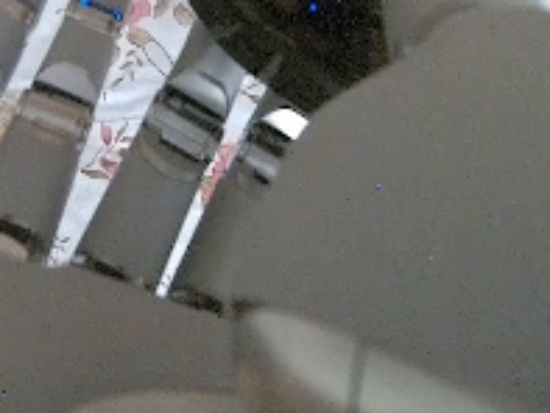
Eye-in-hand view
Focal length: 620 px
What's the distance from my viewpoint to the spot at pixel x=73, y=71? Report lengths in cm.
13.2 cm, roughly.

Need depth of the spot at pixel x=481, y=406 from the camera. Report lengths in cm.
It's roughly 4.7 cm from the lens.

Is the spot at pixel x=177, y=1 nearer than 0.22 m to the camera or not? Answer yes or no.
no

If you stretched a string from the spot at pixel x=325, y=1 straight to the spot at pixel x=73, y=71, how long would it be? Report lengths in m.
My estimate is 0.056 m.

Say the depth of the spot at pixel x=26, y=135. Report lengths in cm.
It's 12.1 cm away.

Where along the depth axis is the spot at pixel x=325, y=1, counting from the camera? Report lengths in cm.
It's about 12.4 cm away.

